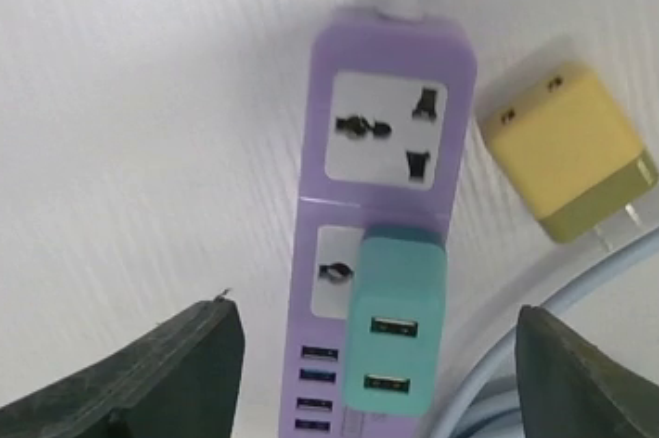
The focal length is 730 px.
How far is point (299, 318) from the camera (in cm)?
24.8
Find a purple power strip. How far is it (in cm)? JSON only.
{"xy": [372, 47], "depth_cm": 21.1}
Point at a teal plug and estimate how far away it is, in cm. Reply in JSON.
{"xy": [400, 284], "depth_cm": 19.7}
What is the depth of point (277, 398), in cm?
29.6
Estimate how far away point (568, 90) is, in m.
0.223
